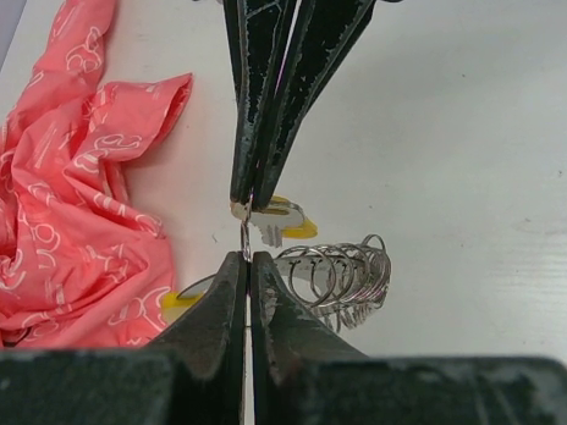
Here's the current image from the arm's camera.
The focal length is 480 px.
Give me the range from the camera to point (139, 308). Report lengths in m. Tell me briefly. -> The range from the camera to point (139, 308) is 0.382 metres.
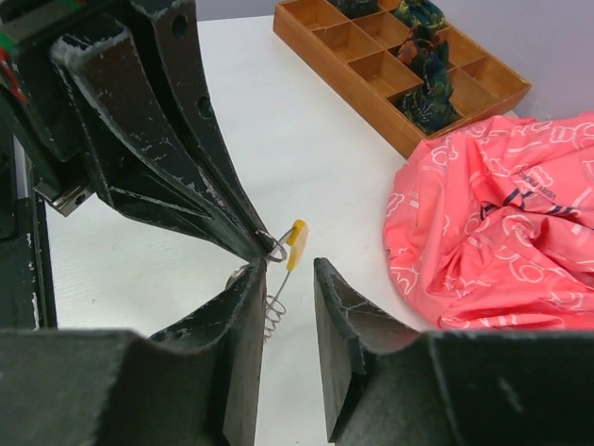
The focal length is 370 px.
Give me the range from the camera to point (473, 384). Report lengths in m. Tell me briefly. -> The range from the camera to point (473, 384) is 0.031 metres.
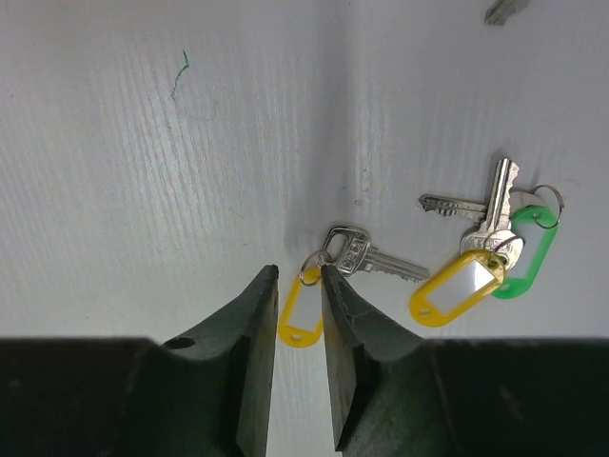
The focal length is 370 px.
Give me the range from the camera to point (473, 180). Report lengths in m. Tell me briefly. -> The range from the camera to point (473, 180) is 0.152 metres.
